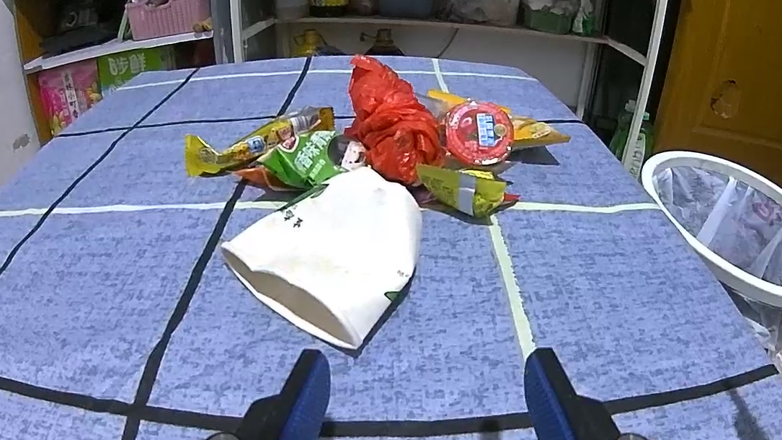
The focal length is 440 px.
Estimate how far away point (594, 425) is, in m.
0.083
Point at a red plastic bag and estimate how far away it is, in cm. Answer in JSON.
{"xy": [396, 132], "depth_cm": 27.0}
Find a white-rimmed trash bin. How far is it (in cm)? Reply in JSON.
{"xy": [753, 233], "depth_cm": 42.9}
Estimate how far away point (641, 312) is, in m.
0.212
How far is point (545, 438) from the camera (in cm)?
9.4
